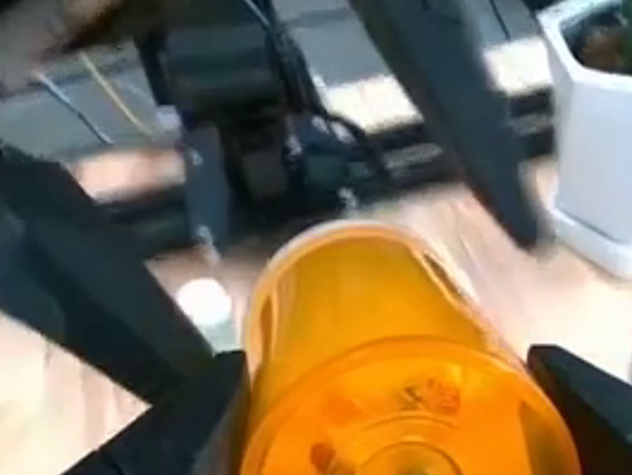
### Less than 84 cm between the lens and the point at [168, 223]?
yes

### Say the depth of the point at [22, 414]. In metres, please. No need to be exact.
0.48 m

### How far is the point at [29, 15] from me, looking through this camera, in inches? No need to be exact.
5 in

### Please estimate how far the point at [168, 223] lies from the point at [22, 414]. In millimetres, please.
171 mm

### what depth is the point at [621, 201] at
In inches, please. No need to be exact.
18 in

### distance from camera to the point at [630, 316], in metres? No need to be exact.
0.46 m

